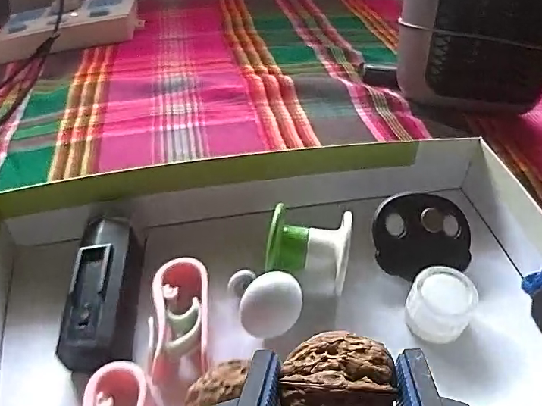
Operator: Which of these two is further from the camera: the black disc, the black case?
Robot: black disc
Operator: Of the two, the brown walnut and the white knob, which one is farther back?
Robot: white knob
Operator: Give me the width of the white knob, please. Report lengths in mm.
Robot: 24
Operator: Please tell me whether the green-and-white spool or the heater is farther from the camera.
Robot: heater
